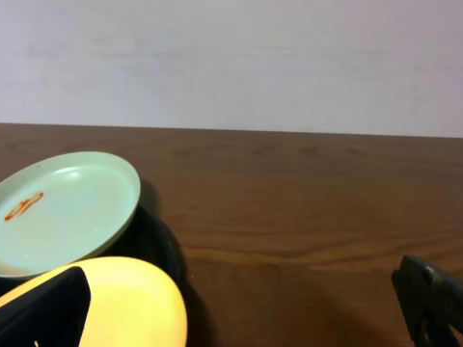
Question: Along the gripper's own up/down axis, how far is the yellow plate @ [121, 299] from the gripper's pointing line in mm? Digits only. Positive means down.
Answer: +129

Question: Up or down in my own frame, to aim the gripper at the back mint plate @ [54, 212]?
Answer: down

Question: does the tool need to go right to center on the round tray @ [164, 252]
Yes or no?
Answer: no

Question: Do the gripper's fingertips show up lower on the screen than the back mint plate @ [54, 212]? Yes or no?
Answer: yes

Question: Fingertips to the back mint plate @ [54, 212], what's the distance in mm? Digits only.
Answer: 334

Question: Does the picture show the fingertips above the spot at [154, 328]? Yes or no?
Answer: yes

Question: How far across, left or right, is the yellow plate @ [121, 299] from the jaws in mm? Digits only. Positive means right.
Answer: -93

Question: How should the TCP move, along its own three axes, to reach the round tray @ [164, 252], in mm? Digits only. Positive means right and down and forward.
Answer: -70, +130, +178

